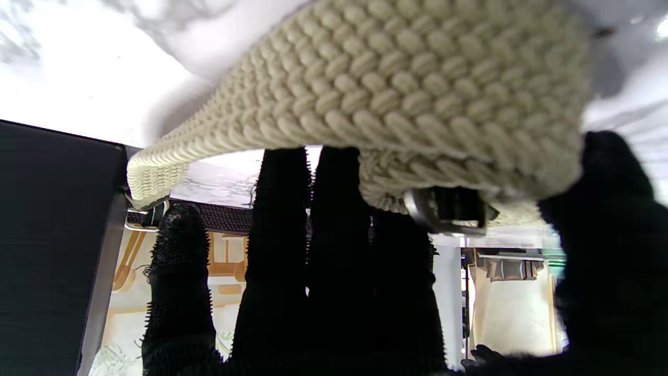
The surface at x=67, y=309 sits 0.134 m from the camera.
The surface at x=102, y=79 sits 0.094 m from the camera.
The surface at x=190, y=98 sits 0.103 m from the camera.
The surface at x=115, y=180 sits 0.154 m from the camera.
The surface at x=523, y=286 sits 2.578 m from the camera.
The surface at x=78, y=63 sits 0.086 m from the camera.
